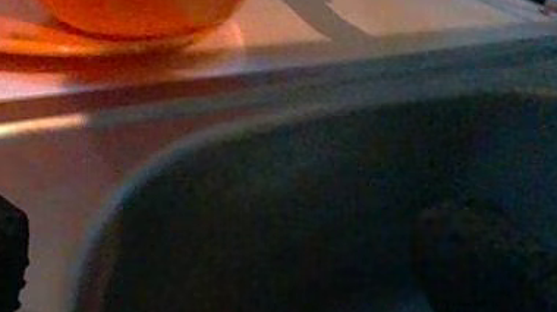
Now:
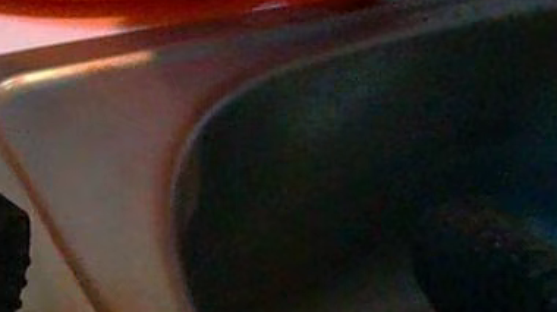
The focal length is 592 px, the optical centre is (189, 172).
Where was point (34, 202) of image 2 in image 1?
out of view
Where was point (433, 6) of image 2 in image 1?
[380, 82]
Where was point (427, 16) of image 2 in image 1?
[373, 92]
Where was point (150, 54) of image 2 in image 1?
[86, 117]
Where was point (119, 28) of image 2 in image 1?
[63, 86]
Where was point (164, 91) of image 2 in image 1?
[94, 157]
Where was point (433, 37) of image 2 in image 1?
[378, 112]
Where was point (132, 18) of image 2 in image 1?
[78, 76]
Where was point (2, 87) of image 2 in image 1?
out of view
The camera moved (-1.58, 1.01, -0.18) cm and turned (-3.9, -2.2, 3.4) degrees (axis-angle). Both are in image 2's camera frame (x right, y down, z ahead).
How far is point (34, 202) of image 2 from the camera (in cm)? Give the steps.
Match in image 1: out of view, so can't triangulate
Estimated depth ≈ 14.5 cm
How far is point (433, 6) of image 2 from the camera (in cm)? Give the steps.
Match in image 1: (380, 82)
Lens distortion: small
Without the rotation = (380, 82) rotated by (3.9, 2.2, -3.4) degrees = (401, 27)
Disparity in x = 401 - 433 = -32 px
Pixels from centre = 401 - 189 = 212 px
Depth = (focal length × move right - pixels from centre × move ahead) / disparity = (592 × (-1.58) - 212 × (-0.18)) / (-32) = (-935.36 - (-38.16)) / (-32) = -897.2 / (-32) = 28.0 cm
